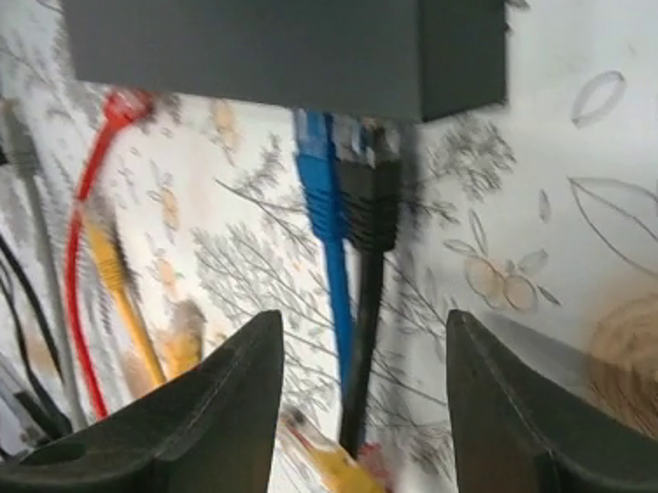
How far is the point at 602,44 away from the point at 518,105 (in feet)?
0.069

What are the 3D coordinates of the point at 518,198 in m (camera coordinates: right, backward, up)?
(0.039, -0.139, 0.010)

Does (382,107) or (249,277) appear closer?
(382,107)

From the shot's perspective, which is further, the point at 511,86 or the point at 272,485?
the point at 272,485

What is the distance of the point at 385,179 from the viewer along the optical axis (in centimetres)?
14.8

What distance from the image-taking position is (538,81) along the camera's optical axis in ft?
0.416

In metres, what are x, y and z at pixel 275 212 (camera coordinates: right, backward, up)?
(-0.016, -0.211, 0.010)

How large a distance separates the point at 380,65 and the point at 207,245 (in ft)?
0.473

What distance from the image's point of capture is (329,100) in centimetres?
13.6

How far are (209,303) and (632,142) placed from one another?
7.23 inches

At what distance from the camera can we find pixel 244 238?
23.1 centimetres

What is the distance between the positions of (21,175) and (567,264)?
12.56 inches

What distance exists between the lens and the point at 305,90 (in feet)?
0.462

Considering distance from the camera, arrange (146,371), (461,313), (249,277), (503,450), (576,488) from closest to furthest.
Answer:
(576,488) < (503,450) < (461,313) < (249,277) < (146,371)

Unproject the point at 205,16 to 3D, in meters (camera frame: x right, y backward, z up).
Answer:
(-0.029, -0.161, 0.054)

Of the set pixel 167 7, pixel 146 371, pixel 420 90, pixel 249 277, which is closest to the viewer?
pixel 420 90

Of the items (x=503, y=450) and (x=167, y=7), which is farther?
(x=167, y=7)

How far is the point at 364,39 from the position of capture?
123 millimetres

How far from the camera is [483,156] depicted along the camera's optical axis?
0.142 meters

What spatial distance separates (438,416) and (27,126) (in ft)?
0.958

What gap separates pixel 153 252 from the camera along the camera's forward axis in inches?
11.54

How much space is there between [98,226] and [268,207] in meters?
0.149

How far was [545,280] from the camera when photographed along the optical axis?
140mm
